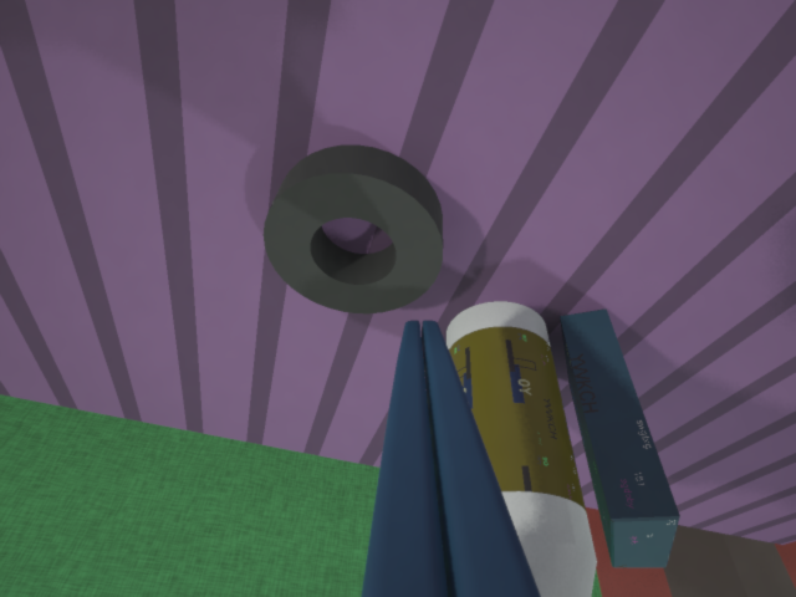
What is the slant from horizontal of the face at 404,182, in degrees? 90°
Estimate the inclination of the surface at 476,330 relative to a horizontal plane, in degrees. 89°
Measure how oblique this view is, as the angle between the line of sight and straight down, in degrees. 46°
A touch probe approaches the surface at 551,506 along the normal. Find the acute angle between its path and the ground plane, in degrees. 0°
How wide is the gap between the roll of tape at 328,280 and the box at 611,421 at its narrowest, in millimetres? 70 mm
